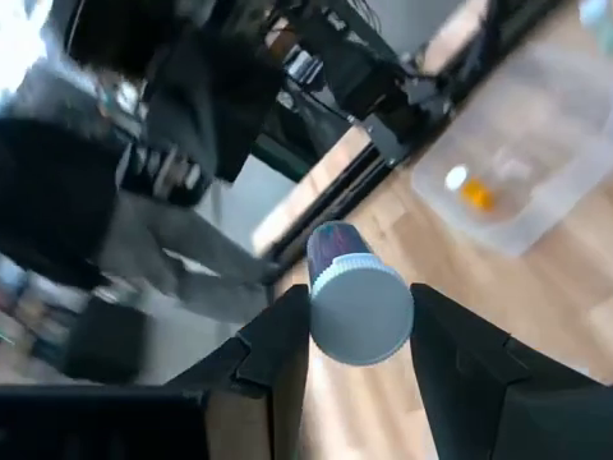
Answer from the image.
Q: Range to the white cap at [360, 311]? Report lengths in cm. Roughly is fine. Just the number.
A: 10
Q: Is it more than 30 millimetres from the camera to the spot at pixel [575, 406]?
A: yes
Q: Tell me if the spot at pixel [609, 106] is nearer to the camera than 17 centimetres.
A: no
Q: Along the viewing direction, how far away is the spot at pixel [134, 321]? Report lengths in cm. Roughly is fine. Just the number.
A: 351
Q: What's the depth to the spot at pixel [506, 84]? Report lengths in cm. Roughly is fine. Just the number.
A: 53
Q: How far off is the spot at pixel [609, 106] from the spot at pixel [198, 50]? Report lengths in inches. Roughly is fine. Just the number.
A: 16
